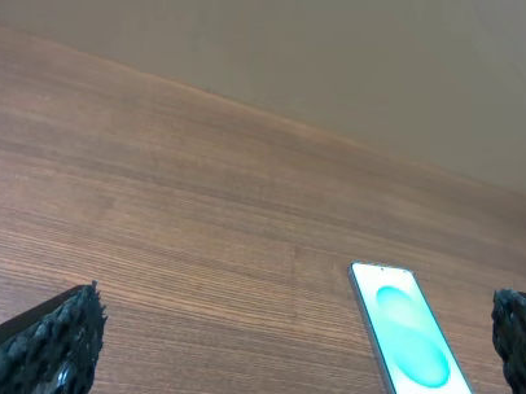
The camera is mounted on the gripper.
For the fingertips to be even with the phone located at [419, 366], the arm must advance 5.9 inches.
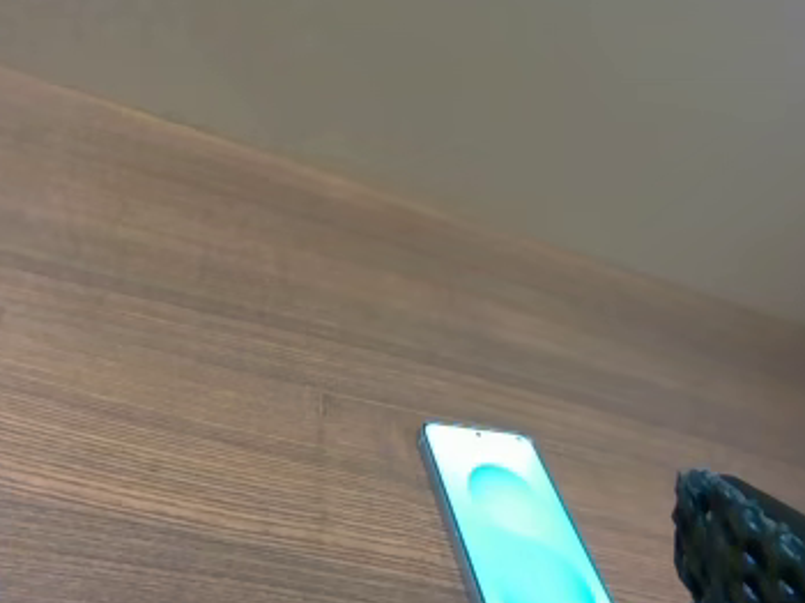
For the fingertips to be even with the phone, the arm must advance 6.1 inches.
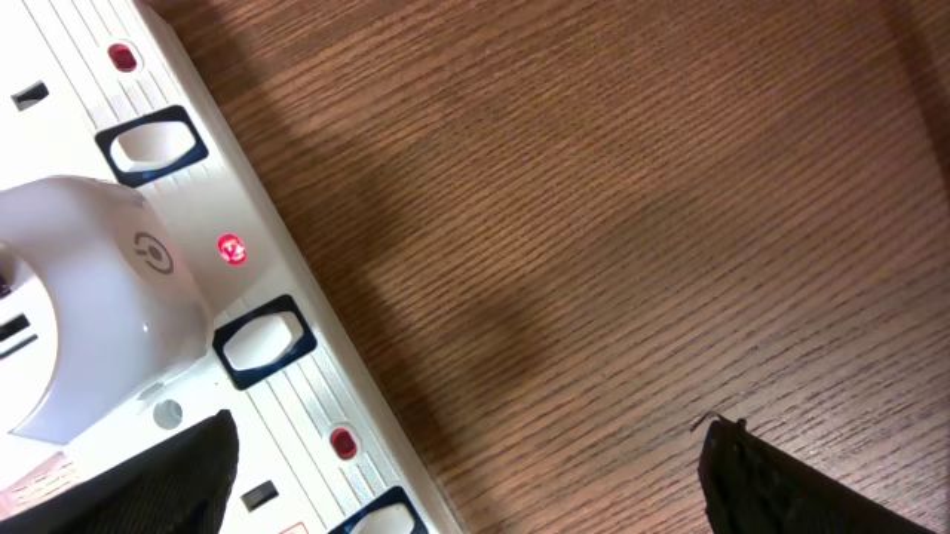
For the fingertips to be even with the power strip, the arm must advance 2.0 inches.
